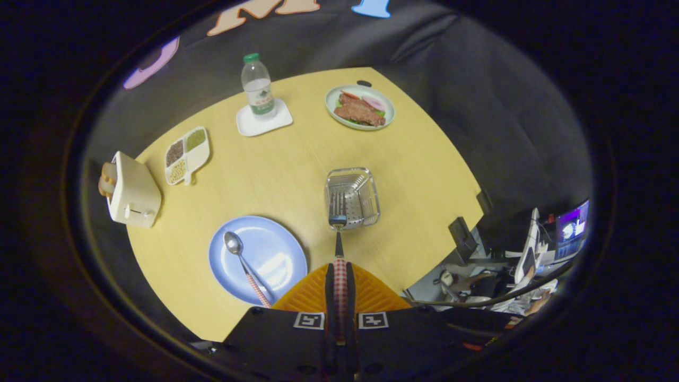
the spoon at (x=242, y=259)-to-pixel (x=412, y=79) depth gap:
34.2 cm.
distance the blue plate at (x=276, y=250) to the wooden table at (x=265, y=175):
18.3 cm.
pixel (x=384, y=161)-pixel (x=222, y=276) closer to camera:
Pixel (x=222, y=276).
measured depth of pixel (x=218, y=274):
25.3 cm.
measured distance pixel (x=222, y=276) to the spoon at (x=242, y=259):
6.7 cm.
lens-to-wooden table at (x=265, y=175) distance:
35.1 cm.
